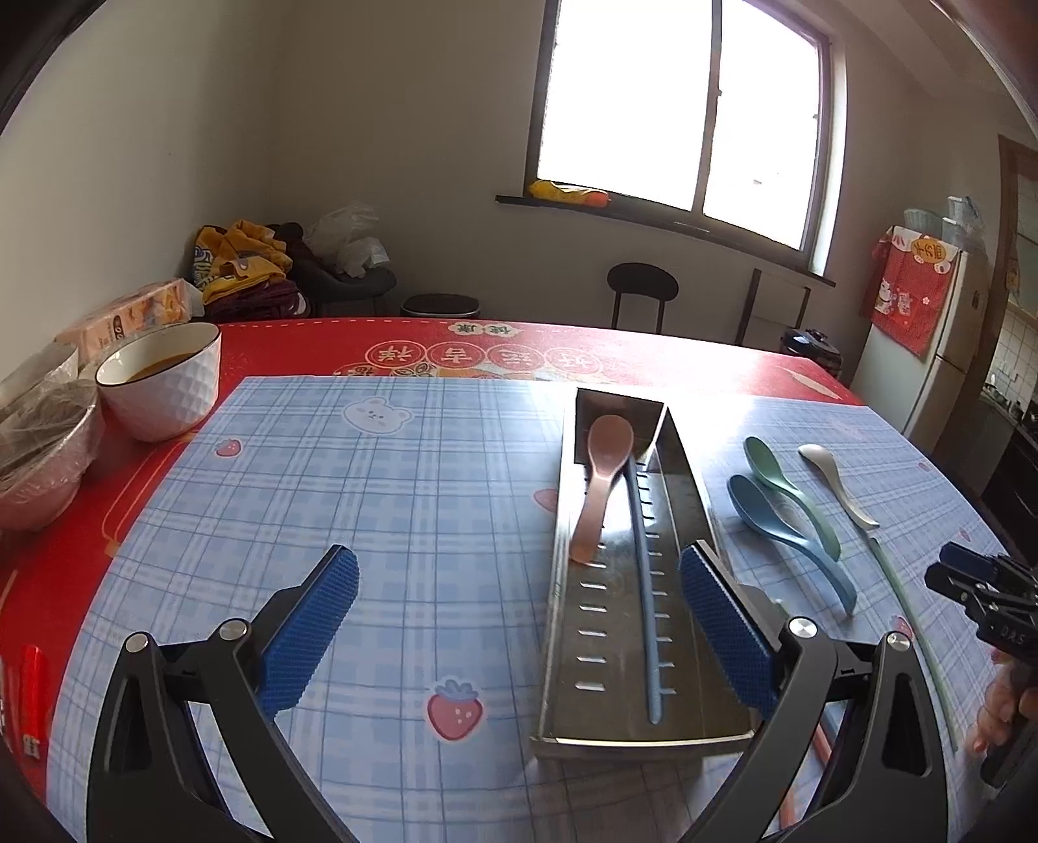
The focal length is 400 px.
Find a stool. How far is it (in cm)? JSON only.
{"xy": [430, 305], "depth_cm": 111.0}
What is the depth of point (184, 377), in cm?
25.1
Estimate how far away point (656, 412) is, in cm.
33.4
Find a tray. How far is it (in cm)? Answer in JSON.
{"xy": [592, 712], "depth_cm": 14.8}
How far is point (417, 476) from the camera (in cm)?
27.9
